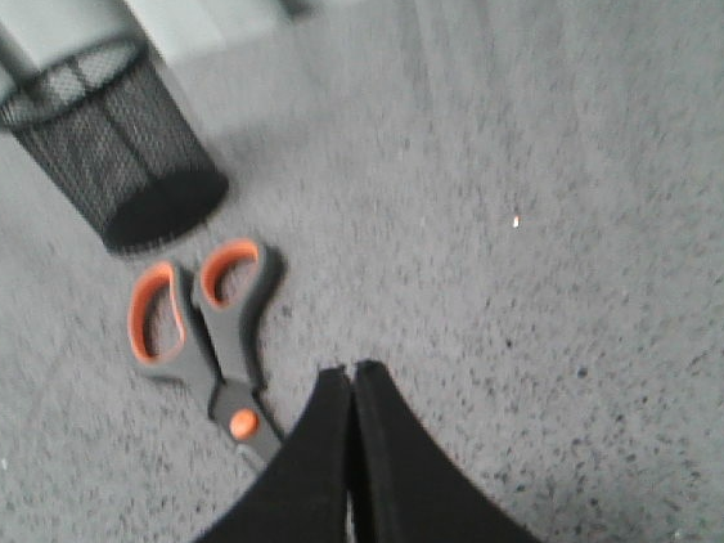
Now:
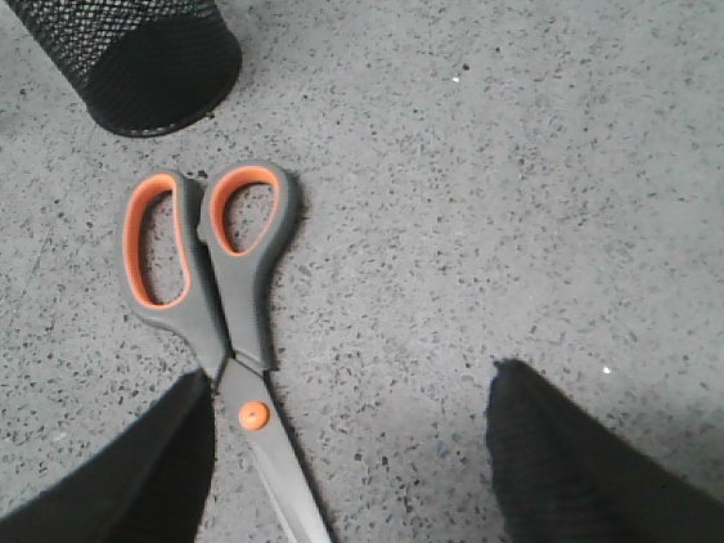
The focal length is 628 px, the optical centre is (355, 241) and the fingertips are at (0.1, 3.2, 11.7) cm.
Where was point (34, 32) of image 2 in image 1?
[54, 176]
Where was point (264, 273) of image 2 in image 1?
[249, 316]
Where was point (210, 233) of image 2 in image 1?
[201, 297]
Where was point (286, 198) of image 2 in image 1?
[264, 260]
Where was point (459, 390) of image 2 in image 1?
[429, 366]
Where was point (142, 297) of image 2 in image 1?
[143, 357]
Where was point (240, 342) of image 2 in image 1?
[229, 369]
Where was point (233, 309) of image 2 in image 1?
[222, 346]
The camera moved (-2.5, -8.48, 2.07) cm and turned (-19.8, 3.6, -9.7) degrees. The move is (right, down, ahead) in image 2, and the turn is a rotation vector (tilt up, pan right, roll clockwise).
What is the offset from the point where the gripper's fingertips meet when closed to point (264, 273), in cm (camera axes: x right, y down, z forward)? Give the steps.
In image 1: (249, 316)
Lens distortion: small
With the camera's turn undone = (249, 316) rotated by (19.8, -3.6, 9.7) degrees = (212, 73)
Shift in y = 73 - 273 = -200 px
Pixels from centre = 73 - 241 = -168 px
Depth = (focal length × move down - pixels from centre × move ahead) / shift = (628 × (-8.48) - (-168) × 2.07) / (-200) = (-5325.44 - (-347.76)) / (-200) = -4977.68 / (-200) = 24.9 cm
Right of the camera = (x - centre x) × depth / focal length = (264 - 355) × 24.9 / 628 = -3.6 cm
Down from the camera = (y - centre y) × depth / focal length = (273 - 241) × 24.9 / 628 = 1.3 cm
Offset = (right, down, depth) - fingertips = (-3.6, 1.3, 24.9) - (0.1, 3.2, 11.7) = (-3.7, -1.9, 13.2) cm
Between the fingers? no
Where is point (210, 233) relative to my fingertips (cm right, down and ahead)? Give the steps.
In image 1: (201, 297)
Lens distortion: small
With the camera's turn undone = (201, 297) rotated by (19.8, -3.6, 9.7) degrees = (163, 44)
Shift in y = 44 - 233 = -189 px
Pixels from centre = 44 - 241 = -197 px
Depth = (focal length × move down - pixels from centre × move ahead) / shift = (628 × (-8.48) - (-197) × 2.07) / (-189) = (-5325.44 - (-407.79)) / (-189) = -4917.65 / (-189) = 26.0 cm
Right of the camera = (x - centre x) × depth / focal length = (210 - 355) × 26.0 / 628 = -6.0 cm
Down from the camera = (y - centre y) × depth / focal length = (233 - 241) × 26.0 / 628 = -0.3 cm
Offset = (right, down, depth) - fingertips = (-6.0, -0.3, 26.0) - (0.1, 3.2, 11.7) = (-6.1, -3.5, 14.3) cm
Between the fingers? no
